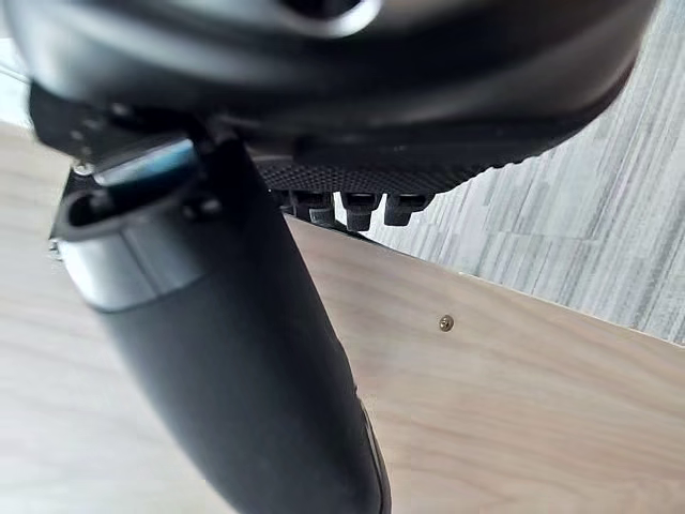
(1) Who's farther from the camera here, point (385, 450) or point (452, 103)?
Solution: point (385, 450)
(2) What's the distance from my viewpoint to point (456, 292)? A rough figure will do.
Solution: 167 mm
(3) Compute the depth of point (413, 471) in camera coordinates. A rough figure will do.
Solution: 165 mm
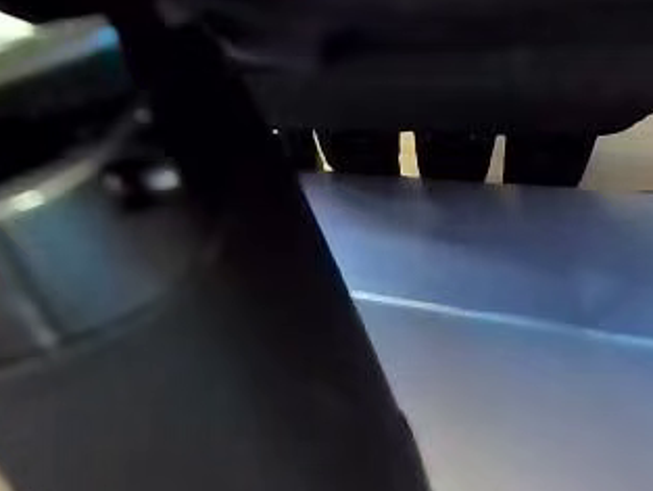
(4) Who's farther from the camera here, point (610, 377) or point (505, 469)?
Solution: point (505, 469)
(5) What's the distance from my viewpoint to point (192, 5)? A rough figure will do.
Solution: 56 mm
(6) Compute the depth of point (447, 381) in camera coordinates. A rough figure will do.
Solution: 102 mm
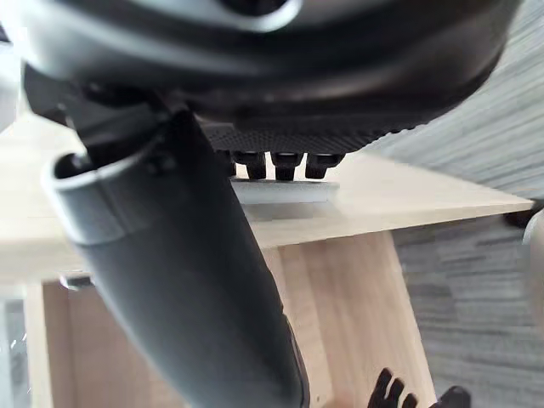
(7) Who's farther from the camera here, point (178, 350) or point (36, 198)?
Solution: point (36, 198)
(8) What's the distance from my viewpoint to point (532, 199)? A rough figure will do.
Solution: 565 mm
(9) Compute the depth of point (469, 320) in camera coordinates. A rough figure will do.
Solution: 683 mm
